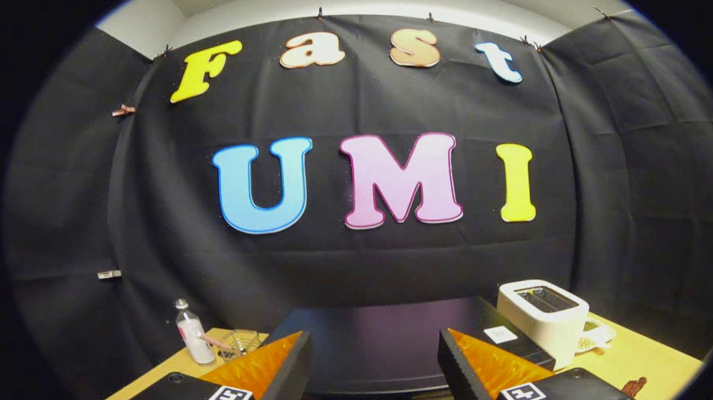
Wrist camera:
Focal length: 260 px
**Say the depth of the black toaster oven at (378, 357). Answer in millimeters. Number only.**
230

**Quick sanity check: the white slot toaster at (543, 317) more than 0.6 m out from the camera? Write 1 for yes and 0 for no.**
0

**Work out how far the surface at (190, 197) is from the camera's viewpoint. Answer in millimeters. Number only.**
718

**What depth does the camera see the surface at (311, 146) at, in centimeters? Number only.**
77.5

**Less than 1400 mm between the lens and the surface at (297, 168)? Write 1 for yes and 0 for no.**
1

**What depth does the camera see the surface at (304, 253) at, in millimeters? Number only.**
729

